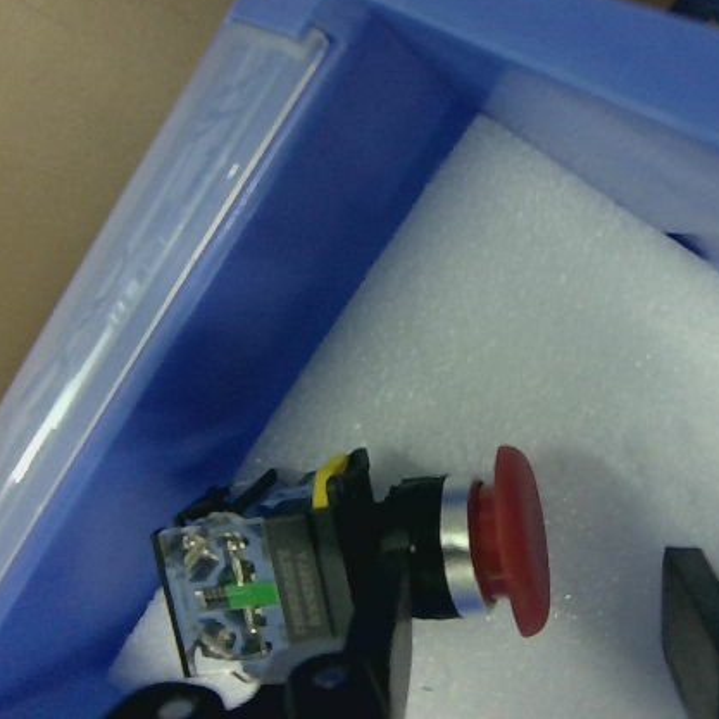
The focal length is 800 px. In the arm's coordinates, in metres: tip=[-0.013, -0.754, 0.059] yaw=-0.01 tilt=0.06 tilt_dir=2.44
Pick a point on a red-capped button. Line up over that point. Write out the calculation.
Red-capped button: pixel (504, 511)
Going straight down, the gripper lands at: (534, 594)
Gap right in the image ~ -0.006 m
Gap up in the image ~ 0.018 m
Image right, in the arm's axes = (cos(yaw), sin(yaw)) = (cos(-0.01), sin(-0.01)) = (1.000, -0.010)
Image up, in the arm's axes = (-sin(yaw), cos(yaw)) = (0.010, 1.000)
Move = gap right * image right + gap up * image up = -0.006 * (1.000, -0.010) + 0.018 * (0.010, 1.000) = (-0.006, 0.018) m
Goal = tip + move = (-0.013, -0.754) + (-0.006, 0.018) = (-0.019, -0.736) m
Distance to move = sqrt((-0.006)**2 + 0.018**2) = 0.019 m
Lined up already (within 0.02 m)? 0.019 < 0.02, so yes
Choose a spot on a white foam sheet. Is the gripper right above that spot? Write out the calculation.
White foam sheet: pixel (526, 318)
Going straight down, the gripper lands at: (534, 594)
Gap right in the image ~ -0.001 m
Gap up in the image ~ 0.054 m
Image right, in the arm's axes = (cos(yaw), sin(yaw)) = (cos(-0.01), sin(-0.01)) = (1.000, -0.010)
Image up, in the arm's axes = (-sin(yaw), cos(yaw)) = (0.010, 1.000)
Move = gap right * image right + gap up * image up = -0.001 * (1.000, -0.010) + 0.054 * (0.010, 1.000) = (0.000, 0.054) m
Goal = tip + move = (-0.013, -0.754) + (0.000, 0.054) = (-0.013, -0.700) m
Distance to move = sqrt(0.000**2 + 0.054**2) = 0.054 m
Lined up (within 0.02 m)? 0.054 >= 0.02, so no
